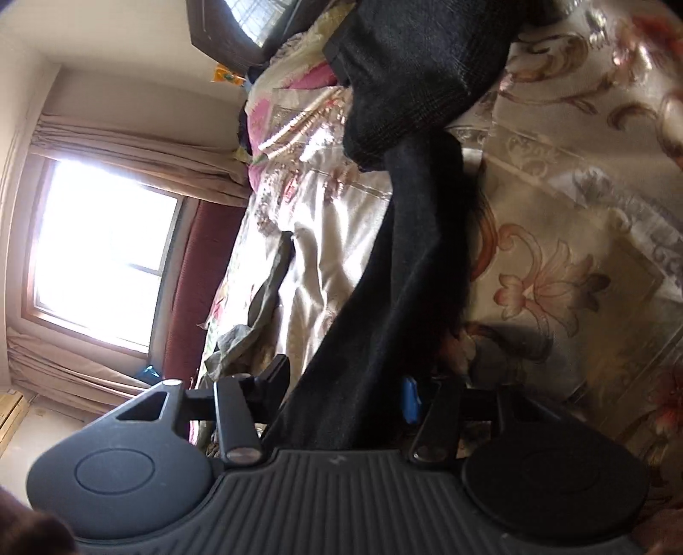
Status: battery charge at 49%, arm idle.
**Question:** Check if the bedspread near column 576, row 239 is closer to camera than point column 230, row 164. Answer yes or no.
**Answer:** Yes.

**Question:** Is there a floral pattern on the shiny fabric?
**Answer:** Yes, there is.

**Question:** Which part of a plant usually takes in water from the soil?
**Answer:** The roots usually take in water from the soil.

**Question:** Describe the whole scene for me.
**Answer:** The view is tilted on its side and shows a room with a bright window framed by beige curtains. Black cloth lies across a shiny, patterned cover, with more fabric nearby. Dark gripper parts fill the bottom of the picture.

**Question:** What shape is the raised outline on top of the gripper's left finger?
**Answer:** It is an oval.

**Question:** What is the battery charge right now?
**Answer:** The battery charge is 49%.

